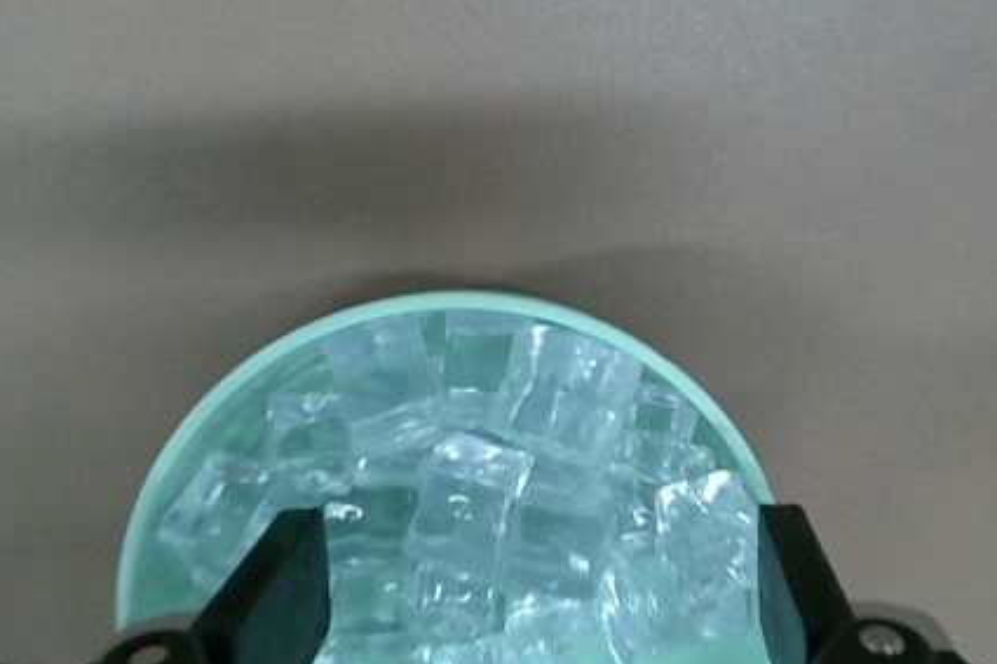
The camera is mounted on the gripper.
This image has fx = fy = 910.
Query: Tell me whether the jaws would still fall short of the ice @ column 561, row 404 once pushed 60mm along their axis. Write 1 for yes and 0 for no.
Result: 0
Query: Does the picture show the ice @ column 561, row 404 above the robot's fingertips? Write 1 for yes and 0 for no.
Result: 1
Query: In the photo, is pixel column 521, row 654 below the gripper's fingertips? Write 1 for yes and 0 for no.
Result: 1
